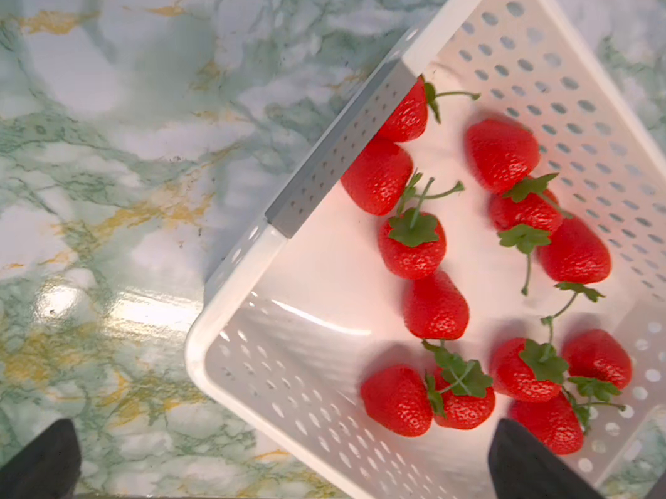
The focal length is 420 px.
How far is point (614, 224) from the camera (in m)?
0.278
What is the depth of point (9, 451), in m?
0.236
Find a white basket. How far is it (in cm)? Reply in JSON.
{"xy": [300, 326], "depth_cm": 26.5}
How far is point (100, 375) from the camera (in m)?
0.242
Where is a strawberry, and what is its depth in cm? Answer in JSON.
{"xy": [396, 402], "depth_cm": 26.3}
